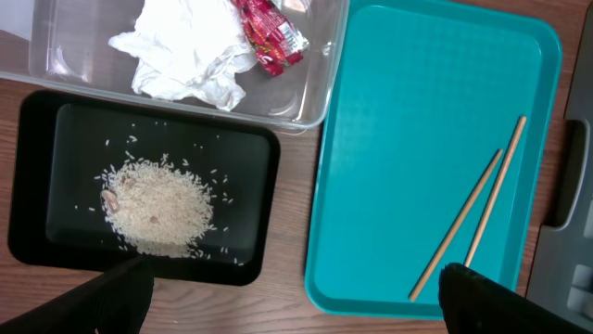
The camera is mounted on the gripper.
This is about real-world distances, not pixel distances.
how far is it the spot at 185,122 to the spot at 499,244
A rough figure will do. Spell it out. forty-six centimetres
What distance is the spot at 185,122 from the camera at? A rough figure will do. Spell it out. thirty-six centimetres
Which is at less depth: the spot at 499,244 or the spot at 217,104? the spot at 217,104
